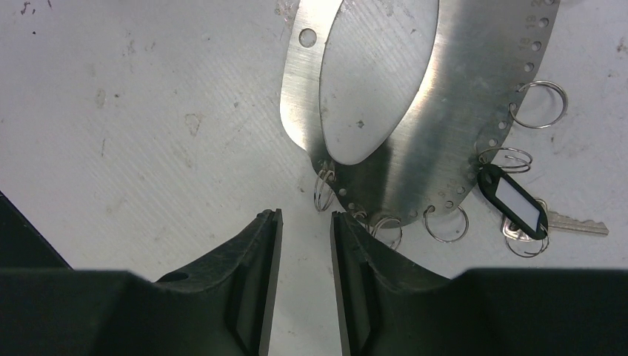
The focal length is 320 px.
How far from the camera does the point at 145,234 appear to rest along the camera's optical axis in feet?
0.694

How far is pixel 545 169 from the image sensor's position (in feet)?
0.543

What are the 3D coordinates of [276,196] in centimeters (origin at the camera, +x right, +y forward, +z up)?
(-2.1, 19.1, -1.1)

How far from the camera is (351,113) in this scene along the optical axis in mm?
172

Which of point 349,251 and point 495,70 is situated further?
point 495,70

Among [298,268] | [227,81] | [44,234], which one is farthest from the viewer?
[44,234]

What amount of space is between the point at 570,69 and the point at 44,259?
34.4 centimetres

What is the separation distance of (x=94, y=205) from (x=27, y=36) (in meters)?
0.106

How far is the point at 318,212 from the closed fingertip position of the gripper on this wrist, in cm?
4.1

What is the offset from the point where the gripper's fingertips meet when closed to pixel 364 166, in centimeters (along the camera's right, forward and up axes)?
(3.2, 2.9, 2.4)

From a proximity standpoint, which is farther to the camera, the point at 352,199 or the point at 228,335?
the point at 352,199

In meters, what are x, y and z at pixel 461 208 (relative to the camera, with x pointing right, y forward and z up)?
(0.083, 0.177, -0.017)

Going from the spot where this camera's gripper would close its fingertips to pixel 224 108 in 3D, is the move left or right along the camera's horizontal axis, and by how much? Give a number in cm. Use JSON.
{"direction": "left", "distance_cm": 4.6}

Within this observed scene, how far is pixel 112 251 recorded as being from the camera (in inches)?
8.61

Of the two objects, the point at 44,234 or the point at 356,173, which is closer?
the point at 356,173

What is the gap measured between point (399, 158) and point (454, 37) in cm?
6.5

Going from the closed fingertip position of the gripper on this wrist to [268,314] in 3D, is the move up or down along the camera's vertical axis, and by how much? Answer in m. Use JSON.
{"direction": "down", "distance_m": 0.033}

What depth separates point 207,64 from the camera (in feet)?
0.575

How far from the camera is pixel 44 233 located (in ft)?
0.731

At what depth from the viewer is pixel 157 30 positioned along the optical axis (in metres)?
0.174

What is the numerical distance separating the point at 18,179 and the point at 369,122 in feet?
0.765

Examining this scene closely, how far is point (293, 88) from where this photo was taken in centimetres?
17.2

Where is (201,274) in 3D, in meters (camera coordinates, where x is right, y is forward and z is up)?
(-0.027, 0.077, -0.023)

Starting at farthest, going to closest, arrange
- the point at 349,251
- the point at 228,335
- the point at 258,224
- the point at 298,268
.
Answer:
the point at 298,268
the point at 258,224
the point at 349,251
the point at 228,335

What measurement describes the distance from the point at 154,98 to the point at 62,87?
0.196 ft

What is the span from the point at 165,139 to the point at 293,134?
0.256 feet

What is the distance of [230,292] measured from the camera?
0.209 ft
